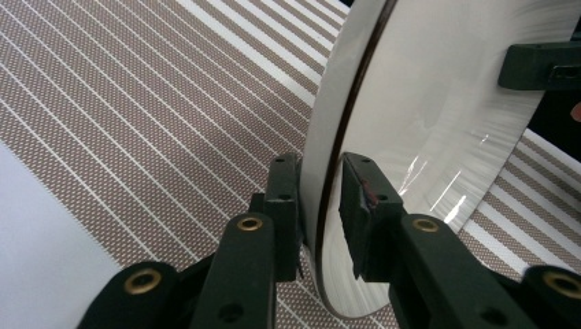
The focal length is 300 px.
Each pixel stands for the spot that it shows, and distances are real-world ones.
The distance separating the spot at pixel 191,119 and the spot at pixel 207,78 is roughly 0.038 m.
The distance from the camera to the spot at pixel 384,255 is 0.075 m.
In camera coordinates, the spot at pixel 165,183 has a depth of 0.161 m.
